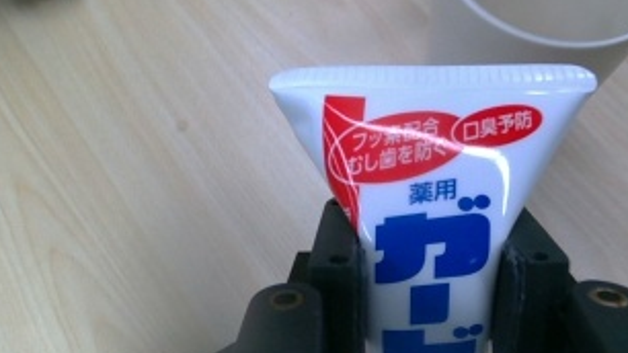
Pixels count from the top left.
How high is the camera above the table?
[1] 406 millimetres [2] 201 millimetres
2
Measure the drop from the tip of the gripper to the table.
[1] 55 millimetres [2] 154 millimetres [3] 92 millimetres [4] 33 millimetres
3
